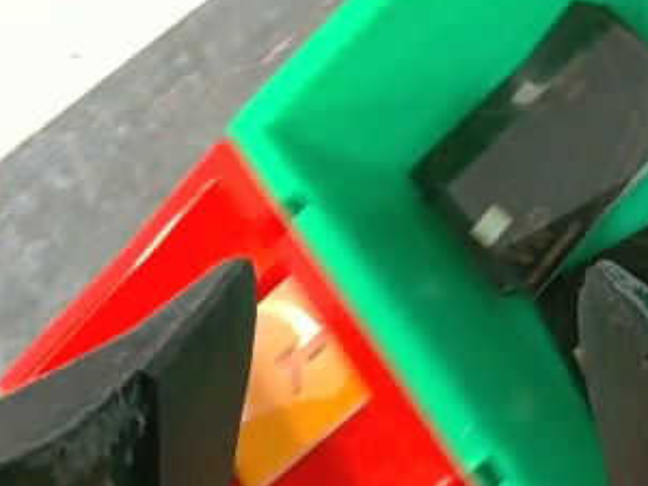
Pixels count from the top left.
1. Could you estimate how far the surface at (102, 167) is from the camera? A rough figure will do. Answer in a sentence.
That's 16 inches.
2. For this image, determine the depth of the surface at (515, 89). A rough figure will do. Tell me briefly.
Approximately 11 inches.
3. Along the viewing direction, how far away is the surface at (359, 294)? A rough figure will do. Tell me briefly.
Close to 9 inches.
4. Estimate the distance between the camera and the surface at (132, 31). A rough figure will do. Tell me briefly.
Estimated at 16 inches.
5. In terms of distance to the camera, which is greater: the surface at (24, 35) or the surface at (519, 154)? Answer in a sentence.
The surface at (24, 35), it's more distant.
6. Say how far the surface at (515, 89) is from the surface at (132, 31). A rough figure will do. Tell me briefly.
approx 8 inches
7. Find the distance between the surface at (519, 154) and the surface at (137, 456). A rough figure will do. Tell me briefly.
Close to 8 inches.
